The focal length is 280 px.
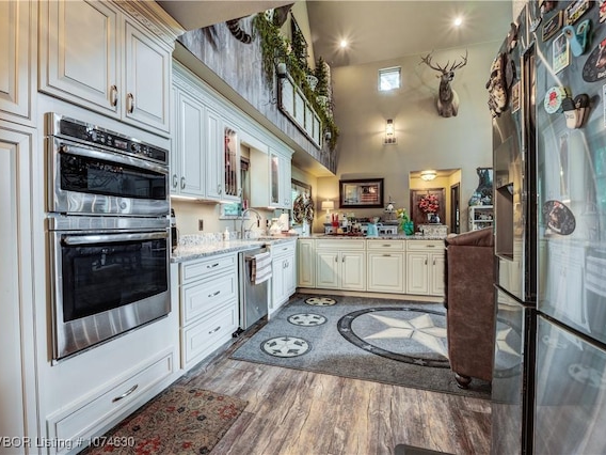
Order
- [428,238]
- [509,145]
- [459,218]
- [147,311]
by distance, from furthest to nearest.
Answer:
[459,218]
[428,238]
[147,311]
[509,145]

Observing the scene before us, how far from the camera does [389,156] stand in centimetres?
635

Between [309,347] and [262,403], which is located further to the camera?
[309,347]

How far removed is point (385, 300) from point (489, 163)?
388 centimetres

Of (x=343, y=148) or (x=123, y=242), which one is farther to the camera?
(x=343, y=148)

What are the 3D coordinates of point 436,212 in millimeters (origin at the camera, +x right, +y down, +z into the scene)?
(3282, -380, 6749)

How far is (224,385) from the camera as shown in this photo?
1.94 metres

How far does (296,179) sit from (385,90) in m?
3.14

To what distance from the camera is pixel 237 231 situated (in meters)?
3.66

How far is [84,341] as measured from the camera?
1.34 m

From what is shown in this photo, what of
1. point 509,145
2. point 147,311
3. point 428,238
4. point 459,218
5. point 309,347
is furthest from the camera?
point 459,218

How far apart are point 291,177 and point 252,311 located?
302cm

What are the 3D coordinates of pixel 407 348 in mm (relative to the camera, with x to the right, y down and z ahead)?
(934, 1082, 2477)

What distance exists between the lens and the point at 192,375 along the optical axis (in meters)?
2.06

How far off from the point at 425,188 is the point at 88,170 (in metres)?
6.93

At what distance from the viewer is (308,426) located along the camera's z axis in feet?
5.02

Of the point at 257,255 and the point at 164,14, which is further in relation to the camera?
the point at 257,255

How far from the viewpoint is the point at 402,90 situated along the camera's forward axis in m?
6.27

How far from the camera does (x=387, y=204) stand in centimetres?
632

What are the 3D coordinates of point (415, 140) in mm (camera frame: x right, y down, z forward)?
(2518, -1940, 6169)

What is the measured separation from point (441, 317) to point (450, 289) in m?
1.66

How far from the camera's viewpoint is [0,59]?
1.09 m

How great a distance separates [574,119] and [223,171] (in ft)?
8.61
